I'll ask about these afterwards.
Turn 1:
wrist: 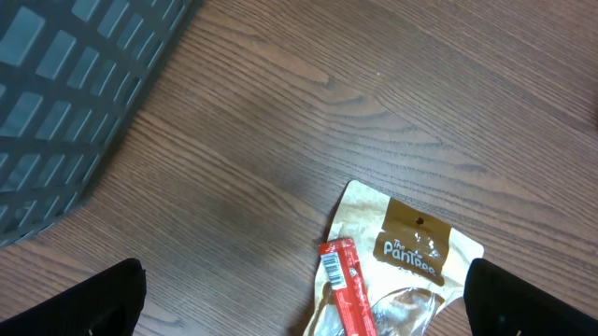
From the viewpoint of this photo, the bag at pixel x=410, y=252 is 0.284 meters away.
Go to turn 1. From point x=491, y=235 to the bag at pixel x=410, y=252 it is 0.096 meters.
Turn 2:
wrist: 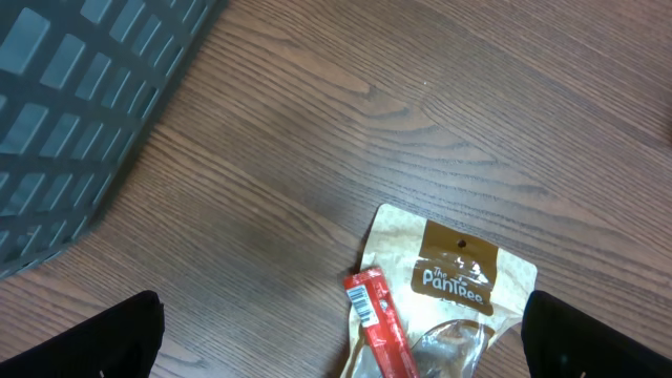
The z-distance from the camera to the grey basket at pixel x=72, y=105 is 0.175 meters.
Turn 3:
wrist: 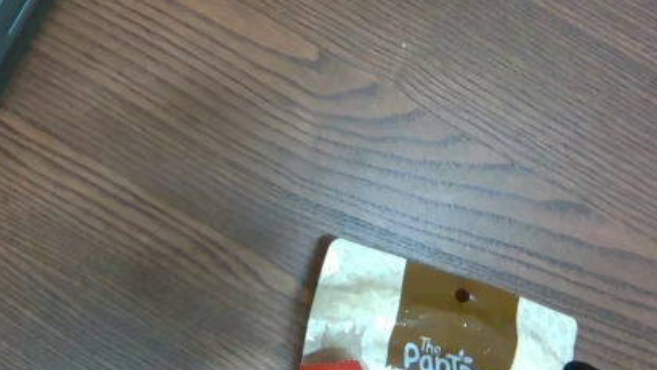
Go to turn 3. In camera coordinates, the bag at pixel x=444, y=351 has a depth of 0.292 meters.
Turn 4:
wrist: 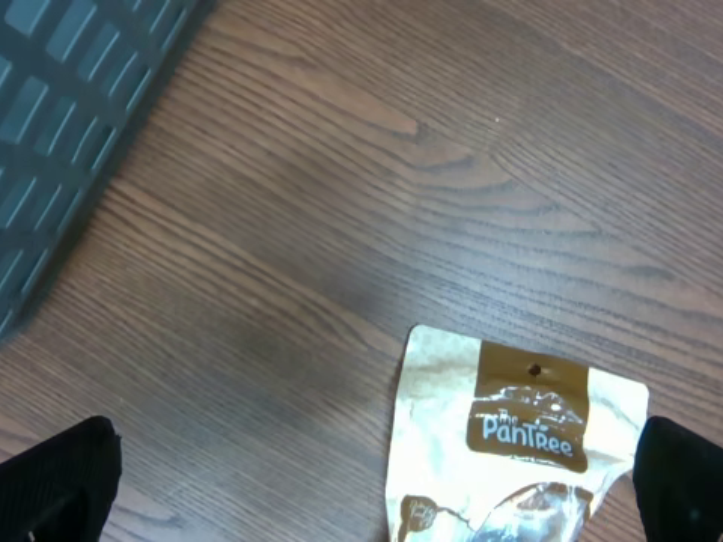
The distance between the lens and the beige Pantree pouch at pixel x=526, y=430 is 0.279 meters.
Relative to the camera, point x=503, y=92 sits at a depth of 0.305 meters.
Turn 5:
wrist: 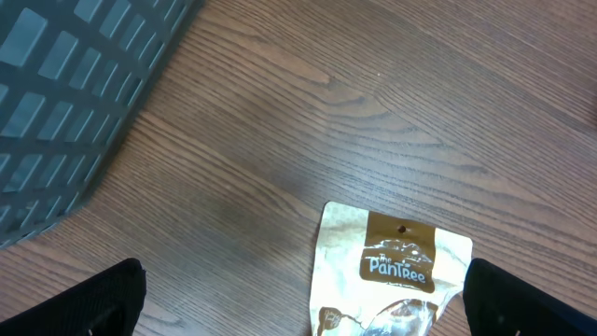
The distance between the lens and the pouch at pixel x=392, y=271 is 0.278 meters.
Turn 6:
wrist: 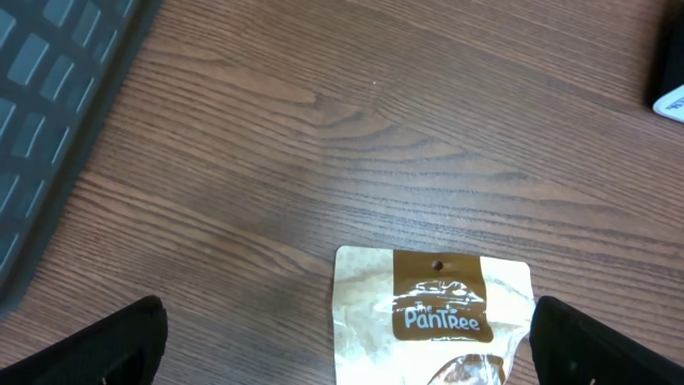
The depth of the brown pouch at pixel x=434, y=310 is 0.246 meters.
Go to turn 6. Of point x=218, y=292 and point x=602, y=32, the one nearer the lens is point x=218, y=292.
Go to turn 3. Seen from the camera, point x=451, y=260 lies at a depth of 0.314 meters.
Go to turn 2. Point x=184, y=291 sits 0.297 meters from the camera.
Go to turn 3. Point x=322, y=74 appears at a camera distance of 0.309 meters.
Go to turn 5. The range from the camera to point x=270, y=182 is 0.303 meters.
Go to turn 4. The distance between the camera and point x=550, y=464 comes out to 0.271 meters.
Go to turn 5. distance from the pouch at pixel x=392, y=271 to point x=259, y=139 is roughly 0.177 meters
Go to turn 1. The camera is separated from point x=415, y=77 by 0.307 meters.
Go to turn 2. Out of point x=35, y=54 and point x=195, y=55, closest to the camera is point x=35, y=54.
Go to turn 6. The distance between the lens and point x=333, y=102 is 0.284 meters.
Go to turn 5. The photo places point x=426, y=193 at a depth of 0.306 meters.
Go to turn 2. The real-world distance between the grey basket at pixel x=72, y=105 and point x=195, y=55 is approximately 0.144 meters.
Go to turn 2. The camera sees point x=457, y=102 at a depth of 0.307 meters.
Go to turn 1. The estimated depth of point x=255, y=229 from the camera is 0.300 meters.
